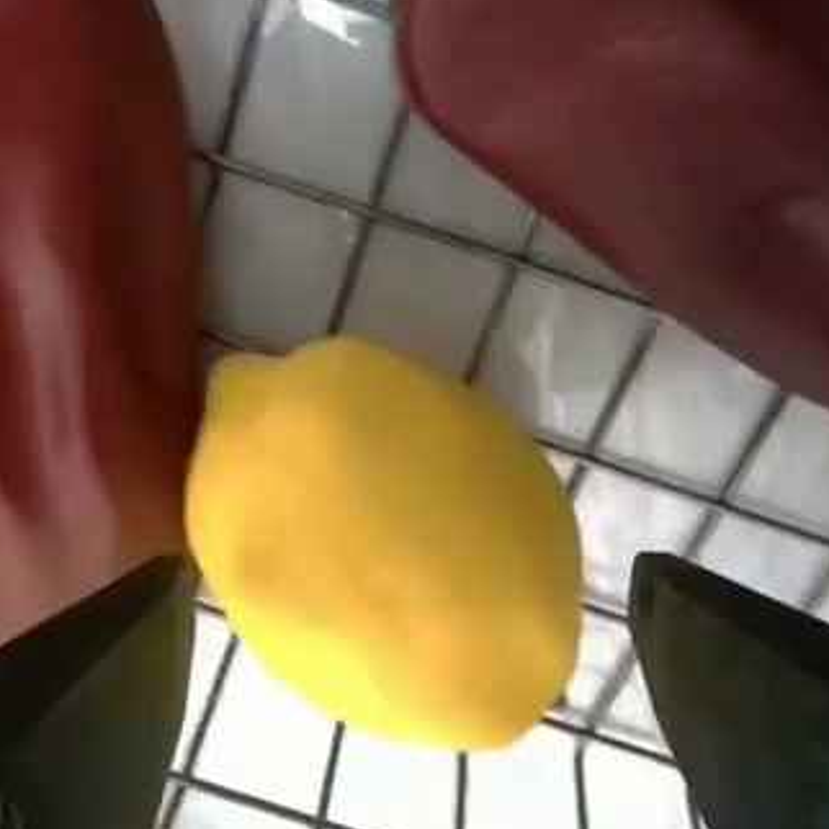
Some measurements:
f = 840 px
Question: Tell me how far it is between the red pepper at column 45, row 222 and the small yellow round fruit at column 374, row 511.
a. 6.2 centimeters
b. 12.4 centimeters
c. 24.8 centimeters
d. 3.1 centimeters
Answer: a.

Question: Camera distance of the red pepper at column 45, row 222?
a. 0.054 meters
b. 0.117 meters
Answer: b.

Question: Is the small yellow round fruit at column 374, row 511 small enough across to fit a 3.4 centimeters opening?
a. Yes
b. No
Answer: b.

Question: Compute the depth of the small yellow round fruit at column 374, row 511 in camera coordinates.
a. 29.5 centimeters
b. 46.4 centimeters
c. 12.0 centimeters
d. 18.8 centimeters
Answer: c.

